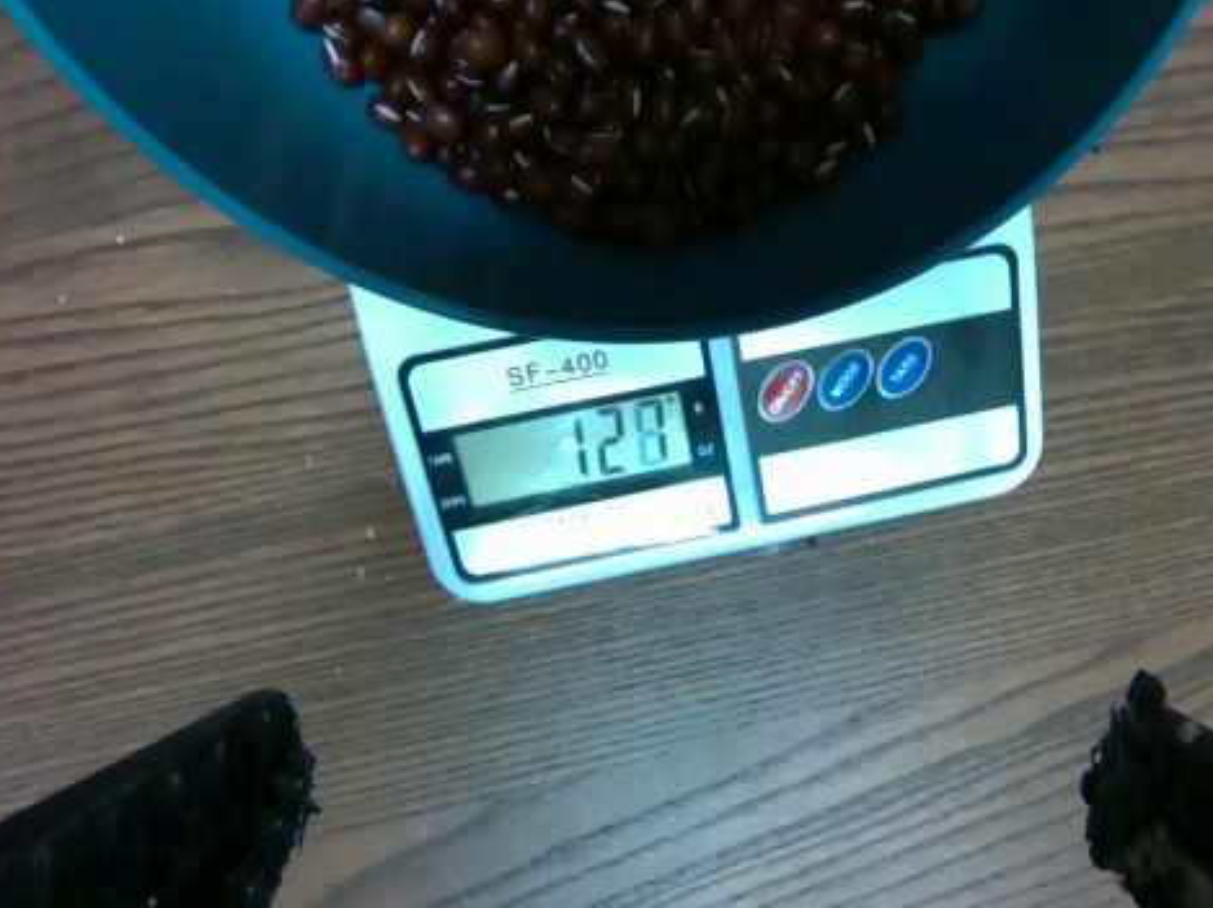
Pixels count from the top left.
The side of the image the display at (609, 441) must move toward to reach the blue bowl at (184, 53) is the left.
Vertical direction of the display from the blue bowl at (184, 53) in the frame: down
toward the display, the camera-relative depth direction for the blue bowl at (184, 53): farther
